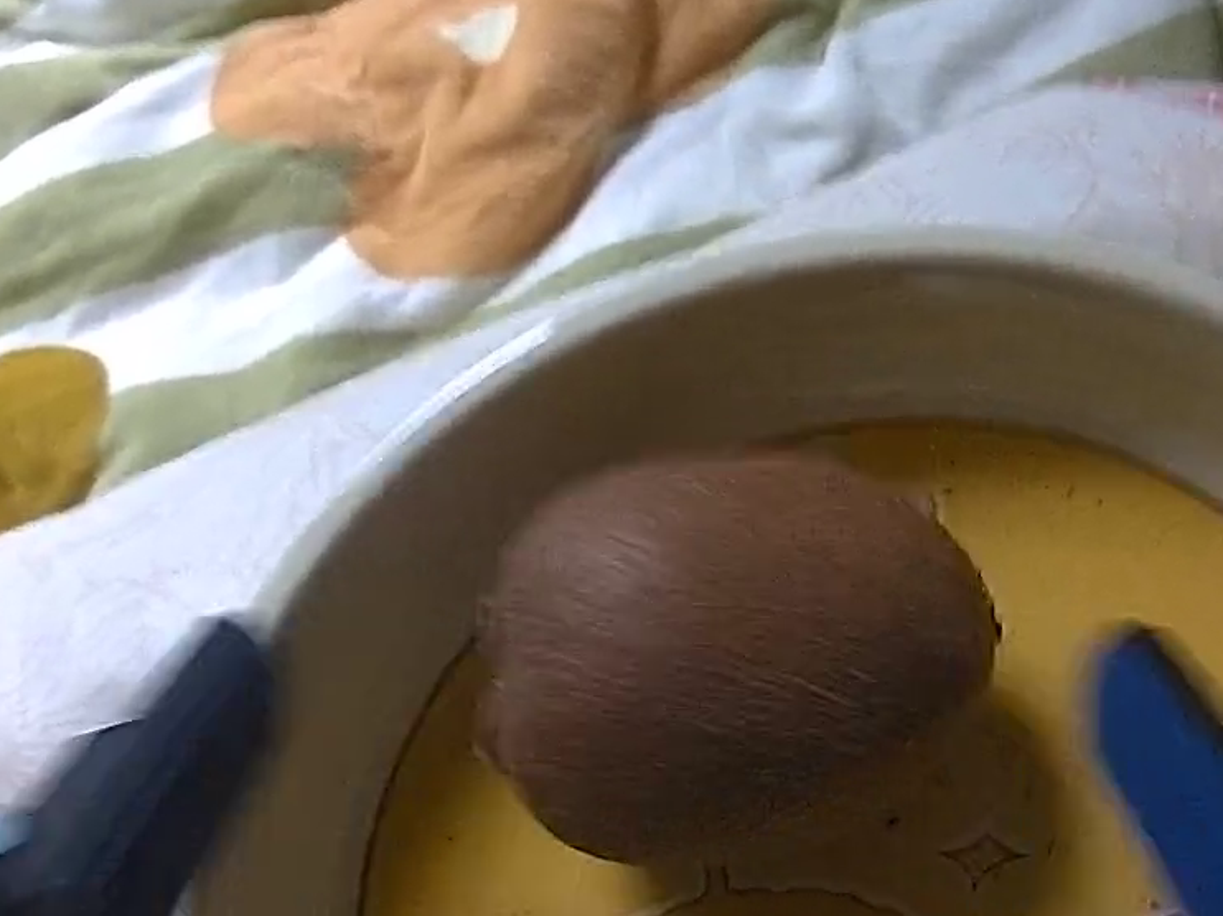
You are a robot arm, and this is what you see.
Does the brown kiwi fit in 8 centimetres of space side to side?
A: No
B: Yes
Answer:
B
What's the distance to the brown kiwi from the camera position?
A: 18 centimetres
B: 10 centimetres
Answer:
B
